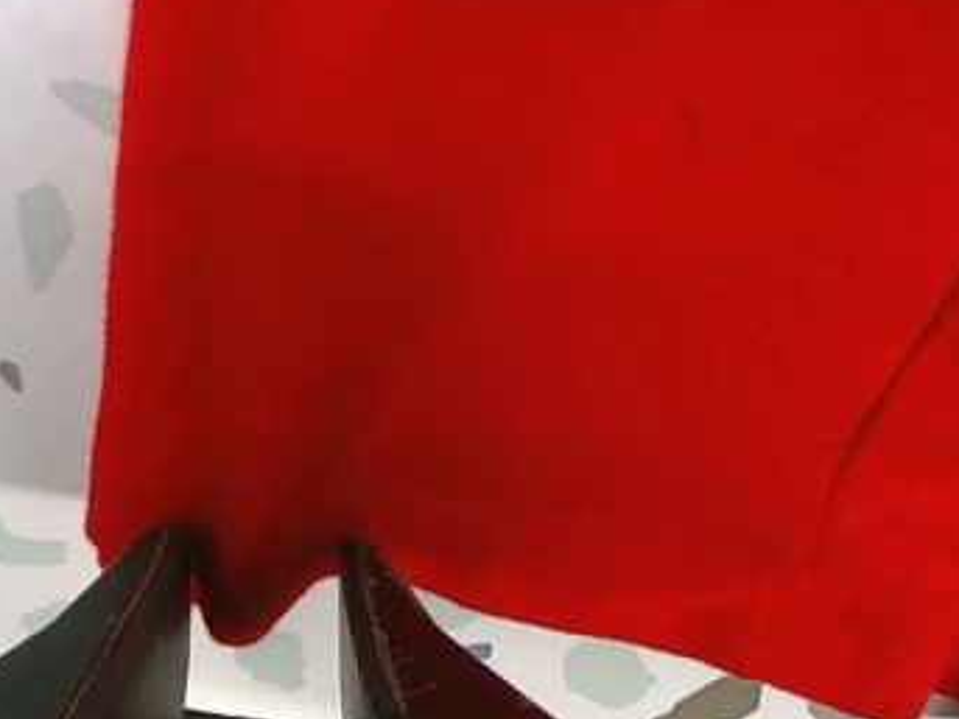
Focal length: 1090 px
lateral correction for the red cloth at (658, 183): right
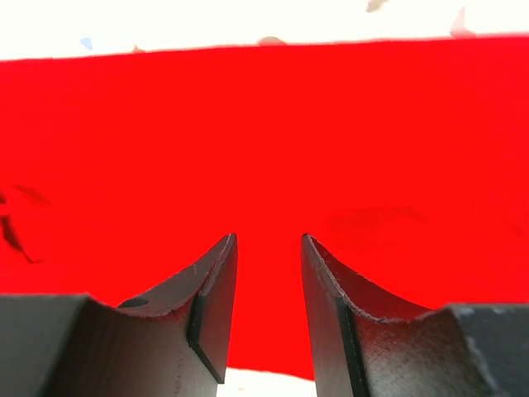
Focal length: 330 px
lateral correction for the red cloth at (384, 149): right
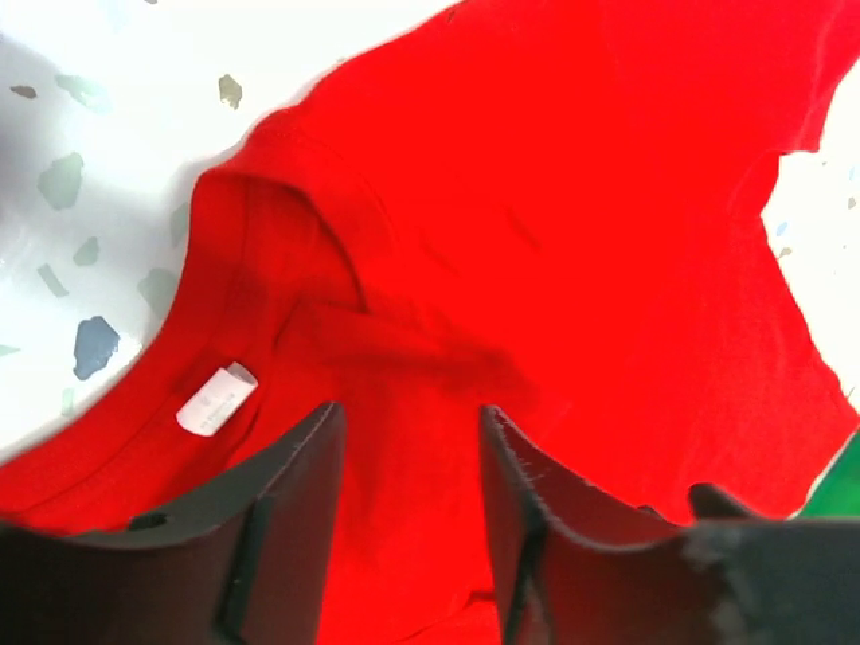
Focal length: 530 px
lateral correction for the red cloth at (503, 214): right
